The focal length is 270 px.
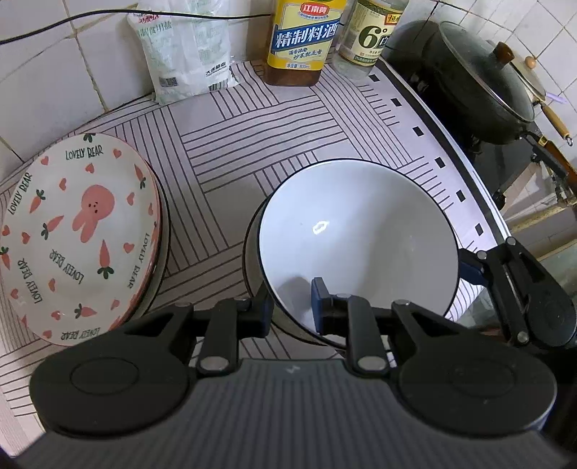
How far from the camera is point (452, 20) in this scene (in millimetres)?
394

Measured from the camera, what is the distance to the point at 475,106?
0.330 metres

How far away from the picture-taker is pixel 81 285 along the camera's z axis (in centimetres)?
18.3

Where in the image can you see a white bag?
(183,53)

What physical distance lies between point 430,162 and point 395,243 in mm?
221

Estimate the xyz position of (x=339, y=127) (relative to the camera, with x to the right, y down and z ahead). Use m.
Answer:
(0.060, -0.117, 0.315)

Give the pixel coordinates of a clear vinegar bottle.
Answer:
[371,36]

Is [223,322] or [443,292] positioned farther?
[443,292]

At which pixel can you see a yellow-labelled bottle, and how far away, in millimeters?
(305, 40), 251 millimeters

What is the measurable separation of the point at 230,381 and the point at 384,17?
1.202ft

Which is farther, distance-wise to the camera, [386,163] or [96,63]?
[386,163]

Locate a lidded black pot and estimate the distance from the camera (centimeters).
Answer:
(480, 79), 28.7 centimeters

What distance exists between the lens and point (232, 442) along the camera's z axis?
37 millimetres

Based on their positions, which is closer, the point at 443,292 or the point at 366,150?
the point at 443,292

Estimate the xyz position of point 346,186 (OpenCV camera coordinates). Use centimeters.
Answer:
(3.7, -2.5, 17.7)

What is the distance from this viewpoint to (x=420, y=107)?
36.6 cm

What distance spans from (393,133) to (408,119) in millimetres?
49

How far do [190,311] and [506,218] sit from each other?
1255mm

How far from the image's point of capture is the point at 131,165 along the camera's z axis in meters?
0.208

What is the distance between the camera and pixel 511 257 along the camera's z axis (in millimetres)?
145

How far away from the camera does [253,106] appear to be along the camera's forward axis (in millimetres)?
297
